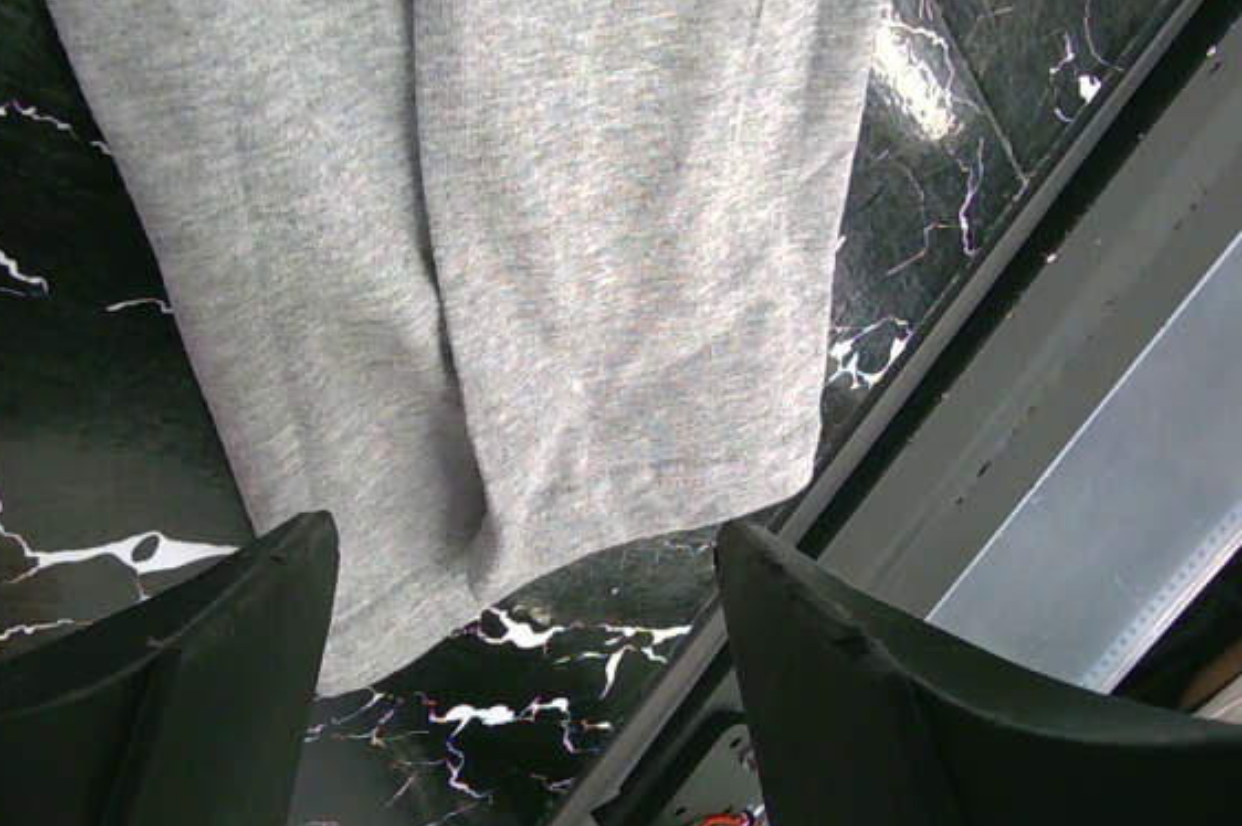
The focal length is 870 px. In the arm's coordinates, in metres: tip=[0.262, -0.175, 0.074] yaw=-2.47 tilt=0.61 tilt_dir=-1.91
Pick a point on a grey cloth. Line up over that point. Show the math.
Grey cloth: at (482, 168)
Going straight down, the gripper lands at: (389, 392)
Gap right in the picture ≈ 0.022 m
Gap up in the picture ≈ 0.049 m
Picture right, in the arm's axes = (cos(yaw), sin(yaw)) = (cos(-2.47), sin(-2.47)) = (-0.783, -0.622)
Picture up, in the arm's axes = (-sin(yaw), cos(yaw)) = (0.622, -0.783)
Move = gap right · picture right + gap up · picture up = 0.022 · (-0.783, -0.622) + 0.049 · (0.622, -0.783) = (0.013, -0.052) m
Target = tip + move = (0.262, -0.175) + (0.013, -0.052) = (0.275, -0.227) m
Distance to move = √(0.013² + (-0.052)²) = 0.054 m
Already lined up (within 0.02 m)? 0.054 ≥ 0.02, so no
